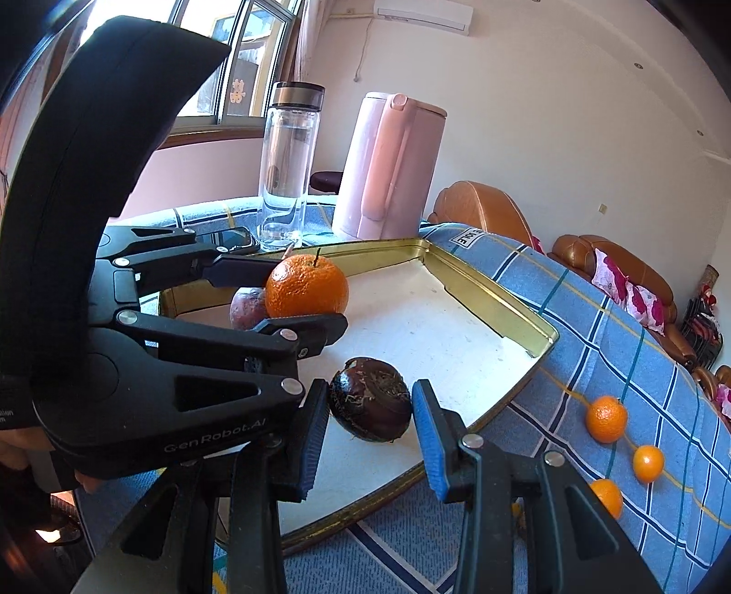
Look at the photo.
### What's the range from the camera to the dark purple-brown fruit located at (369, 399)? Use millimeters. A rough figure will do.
104 mm

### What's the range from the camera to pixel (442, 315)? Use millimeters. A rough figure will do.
276 mm

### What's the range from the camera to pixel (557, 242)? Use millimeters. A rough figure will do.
2125 mm

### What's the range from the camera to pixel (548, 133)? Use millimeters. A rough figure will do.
1669 mm

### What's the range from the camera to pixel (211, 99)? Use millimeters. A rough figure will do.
1064 mm

